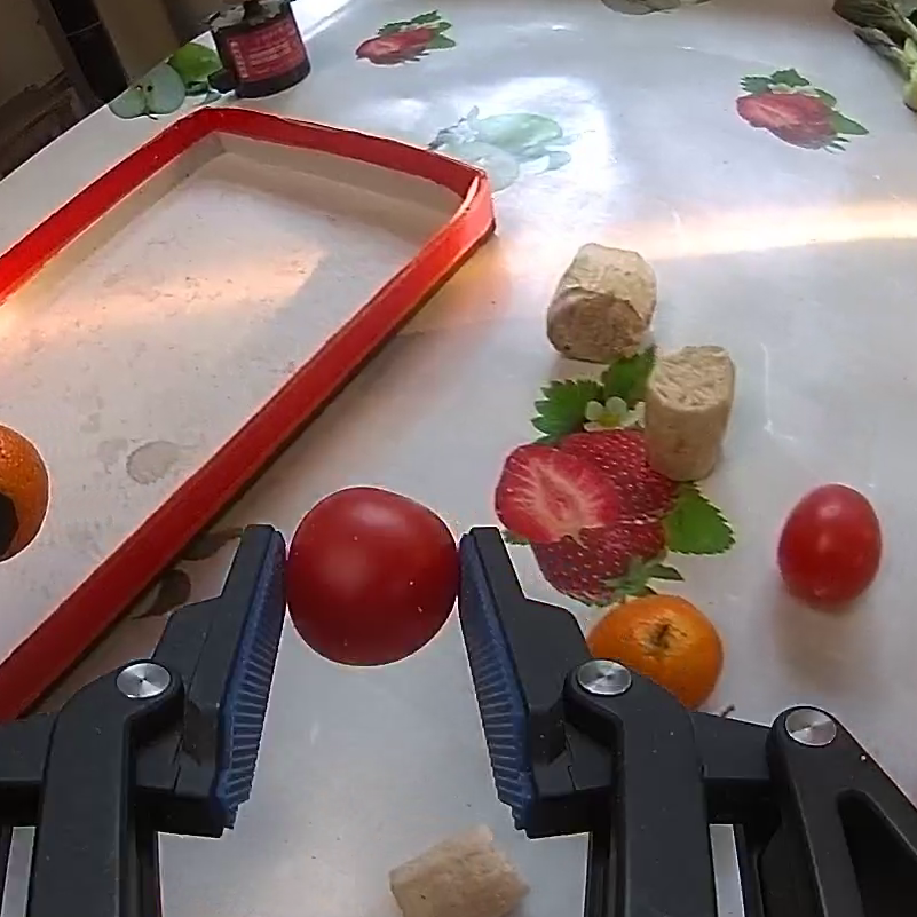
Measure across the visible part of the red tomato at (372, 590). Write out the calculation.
Real size: about 3.1 cm
Endpoints: (372, 488), (372, 664)
Size in pixels = 664 - 488 = 176 px
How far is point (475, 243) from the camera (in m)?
0.291
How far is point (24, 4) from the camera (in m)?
1.804
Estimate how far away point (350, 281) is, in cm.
29.4
